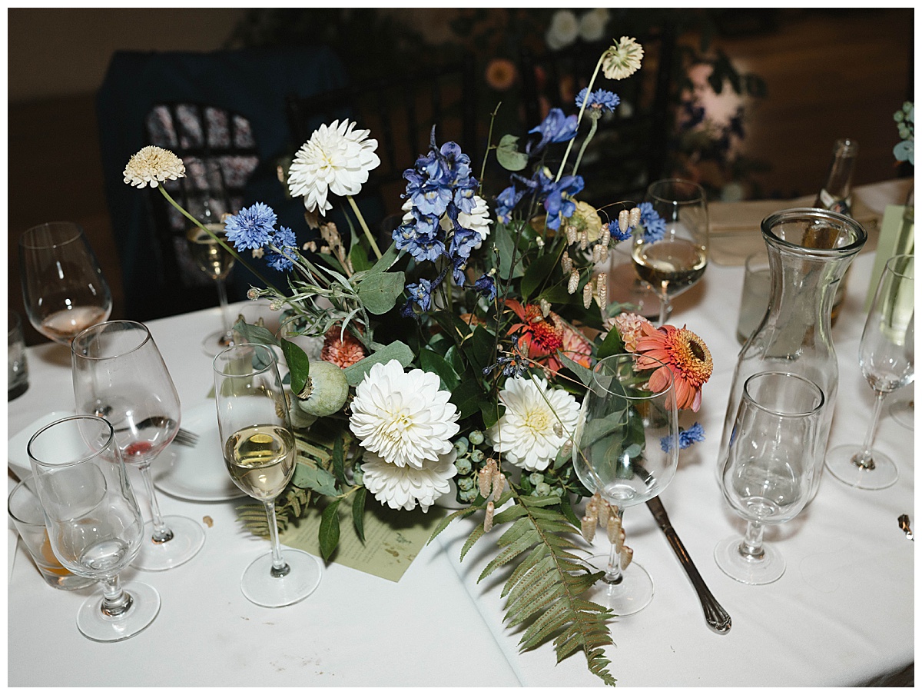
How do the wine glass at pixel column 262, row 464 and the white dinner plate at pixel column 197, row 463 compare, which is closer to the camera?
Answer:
The wine glass is nearer the lens.
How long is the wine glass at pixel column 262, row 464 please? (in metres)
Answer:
0.194 metres, roughly.
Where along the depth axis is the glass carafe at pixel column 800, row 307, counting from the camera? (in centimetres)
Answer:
Around 101.1 centimetres.
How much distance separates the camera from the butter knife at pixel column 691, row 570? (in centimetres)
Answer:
Close to 96.6 centimetres.
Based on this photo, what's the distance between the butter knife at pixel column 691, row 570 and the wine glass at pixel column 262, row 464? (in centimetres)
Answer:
roughly 34.4 centimetres
